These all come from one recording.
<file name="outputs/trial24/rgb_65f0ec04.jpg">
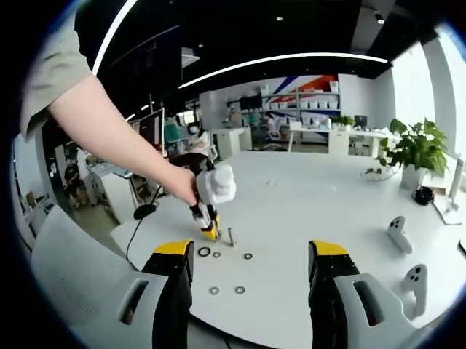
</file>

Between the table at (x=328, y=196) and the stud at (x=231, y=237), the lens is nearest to the stud.
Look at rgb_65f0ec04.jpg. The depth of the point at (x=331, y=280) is 2.1 inches.
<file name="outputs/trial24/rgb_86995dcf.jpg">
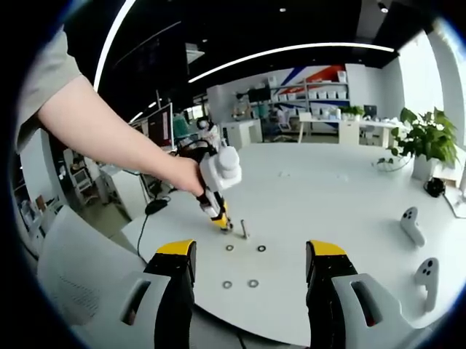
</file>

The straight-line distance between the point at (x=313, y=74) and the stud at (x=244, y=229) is 228.6 inches.
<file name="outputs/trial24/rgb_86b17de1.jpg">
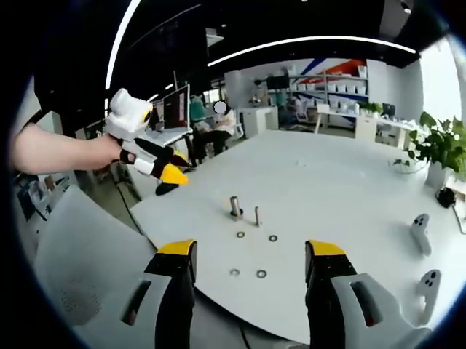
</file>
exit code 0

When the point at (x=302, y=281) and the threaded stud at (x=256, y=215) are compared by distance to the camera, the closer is the point at (x=302, y=281).
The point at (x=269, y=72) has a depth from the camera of 188.9 inches.
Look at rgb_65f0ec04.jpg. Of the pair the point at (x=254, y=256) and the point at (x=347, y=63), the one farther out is the point at (x=347, y=63).
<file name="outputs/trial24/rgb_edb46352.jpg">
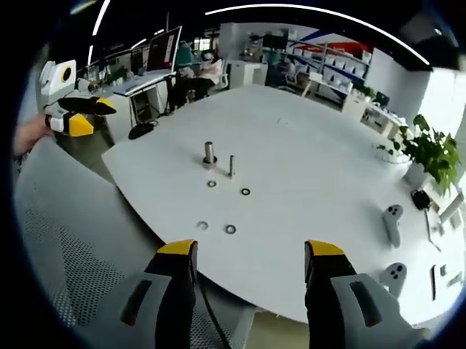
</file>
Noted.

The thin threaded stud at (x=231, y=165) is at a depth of 13.2 inches.
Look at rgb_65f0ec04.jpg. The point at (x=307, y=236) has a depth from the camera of 14.3 inches.
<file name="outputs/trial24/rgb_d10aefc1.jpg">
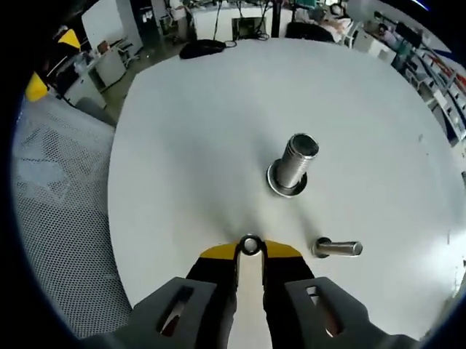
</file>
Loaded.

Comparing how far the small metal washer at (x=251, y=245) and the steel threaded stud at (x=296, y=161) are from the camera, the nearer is the steel threaded stud.
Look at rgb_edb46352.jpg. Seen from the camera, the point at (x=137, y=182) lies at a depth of 12.7 inches.
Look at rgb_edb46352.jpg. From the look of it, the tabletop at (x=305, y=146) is 19.6 inches from the camera.
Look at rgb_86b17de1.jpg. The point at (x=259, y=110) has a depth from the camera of 137.4 inches.
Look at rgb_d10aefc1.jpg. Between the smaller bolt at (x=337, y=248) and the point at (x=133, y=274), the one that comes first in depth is the smaller bolt at (x=337, y=248).
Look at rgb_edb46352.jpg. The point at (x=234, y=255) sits 9.3 inches from the camera.
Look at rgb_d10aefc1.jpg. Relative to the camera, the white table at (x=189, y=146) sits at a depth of 6.5 inches.
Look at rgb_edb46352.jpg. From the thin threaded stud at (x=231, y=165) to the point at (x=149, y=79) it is 24.4 inches.
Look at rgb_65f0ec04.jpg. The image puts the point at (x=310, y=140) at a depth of 194.6 inches.
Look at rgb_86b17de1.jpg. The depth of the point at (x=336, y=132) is 151.6 inches.
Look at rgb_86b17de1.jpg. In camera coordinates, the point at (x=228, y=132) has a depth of 97.3 inches.
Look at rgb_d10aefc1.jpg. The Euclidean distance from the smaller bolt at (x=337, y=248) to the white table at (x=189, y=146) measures 6.7 inches.
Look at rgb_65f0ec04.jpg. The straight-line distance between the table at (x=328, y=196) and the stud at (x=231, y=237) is 15.6 inches.
